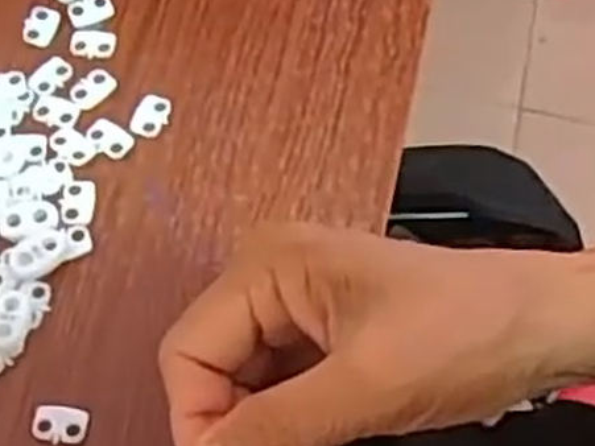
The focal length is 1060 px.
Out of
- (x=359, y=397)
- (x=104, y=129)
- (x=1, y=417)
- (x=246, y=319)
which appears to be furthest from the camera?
(x=104, y=129)

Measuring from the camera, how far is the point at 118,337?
381 mm

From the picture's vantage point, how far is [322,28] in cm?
44.6

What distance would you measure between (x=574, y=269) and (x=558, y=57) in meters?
0.79

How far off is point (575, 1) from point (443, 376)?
2.900 feet

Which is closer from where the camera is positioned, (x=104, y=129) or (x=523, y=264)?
(x=523, y=264)

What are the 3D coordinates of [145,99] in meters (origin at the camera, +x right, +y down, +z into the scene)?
(-0.061, -0.050, 0.424)

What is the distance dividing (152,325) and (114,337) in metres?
0.01

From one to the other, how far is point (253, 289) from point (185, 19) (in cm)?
17.9

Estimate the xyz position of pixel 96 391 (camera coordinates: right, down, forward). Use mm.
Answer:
(-71, 59, 373)

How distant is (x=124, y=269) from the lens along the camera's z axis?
0.39 meters

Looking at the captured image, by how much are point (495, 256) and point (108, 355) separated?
14.5 cm

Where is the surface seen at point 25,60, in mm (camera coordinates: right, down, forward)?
(-113, -68, 430)

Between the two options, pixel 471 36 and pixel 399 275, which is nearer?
pixel 399 275

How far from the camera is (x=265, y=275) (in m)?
0.30

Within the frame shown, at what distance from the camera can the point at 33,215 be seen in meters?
0.40

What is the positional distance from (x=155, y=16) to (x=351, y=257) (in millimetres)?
187

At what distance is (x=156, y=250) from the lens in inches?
15.69

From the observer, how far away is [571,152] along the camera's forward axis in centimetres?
101.5

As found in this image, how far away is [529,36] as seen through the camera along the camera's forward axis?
1.07 metres

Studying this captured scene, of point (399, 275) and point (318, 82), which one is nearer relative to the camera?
point (399, 275)

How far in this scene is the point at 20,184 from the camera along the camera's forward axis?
1.320 ft

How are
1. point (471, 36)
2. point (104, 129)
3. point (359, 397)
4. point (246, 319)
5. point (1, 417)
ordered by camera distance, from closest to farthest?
point (359, 397) < point (246, 319) < point (1, 417) < point (104, 129) < point (471, 36)
